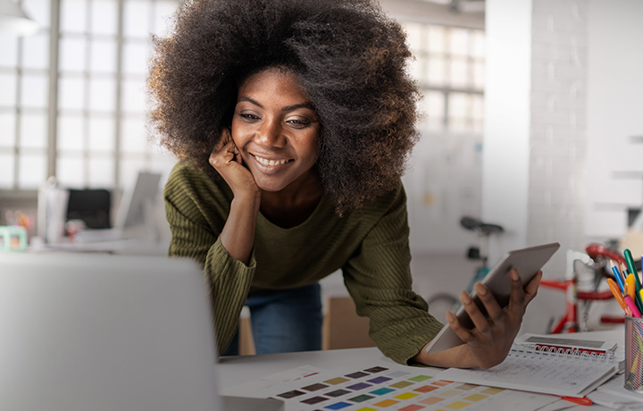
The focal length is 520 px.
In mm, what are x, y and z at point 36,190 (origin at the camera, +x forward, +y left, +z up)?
(5625, 3060, 158)

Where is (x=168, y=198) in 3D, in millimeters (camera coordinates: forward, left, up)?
(1147, 335, 15)

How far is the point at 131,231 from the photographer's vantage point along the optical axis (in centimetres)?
321

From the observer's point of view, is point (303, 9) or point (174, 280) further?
point (303, 9)

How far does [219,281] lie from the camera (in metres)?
1.01

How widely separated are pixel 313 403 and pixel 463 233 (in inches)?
169

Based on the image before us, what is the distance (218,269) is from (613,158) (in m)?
3.04

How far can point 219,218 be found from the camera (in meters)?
1.19

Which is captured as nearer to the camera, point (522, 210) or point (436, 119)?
point (522, 210)

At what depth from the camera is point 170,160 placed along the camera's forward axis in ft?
18.7

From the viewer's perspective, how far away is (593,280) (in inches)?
111

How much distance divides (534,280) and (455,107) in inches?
223

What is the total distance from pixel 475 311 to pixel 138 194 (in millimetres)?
2696

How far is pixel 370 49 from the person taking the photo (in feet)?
3.32

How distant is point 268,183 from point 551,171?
8.76 ft

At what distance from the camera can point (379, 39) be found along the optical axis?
1.06 meters

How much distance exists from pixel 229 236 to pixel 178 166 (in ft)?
0.97

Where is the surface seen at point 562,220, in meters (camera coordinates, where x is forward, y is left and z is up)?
(3.31, -1.52, -0.09)

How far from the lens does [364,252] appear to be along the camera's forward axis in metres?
1.22

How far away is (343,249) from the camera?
127cm

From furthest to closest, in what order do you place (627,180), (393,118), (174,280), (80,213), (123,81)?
1. (123,81)
2. (80,213)
3. (627,180)
4. (393,118)
5. (174,280)

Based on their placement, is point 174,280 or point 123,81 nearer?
point 174,280

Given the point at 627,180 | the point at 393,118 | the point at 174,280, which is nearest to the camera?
the point at 174,280
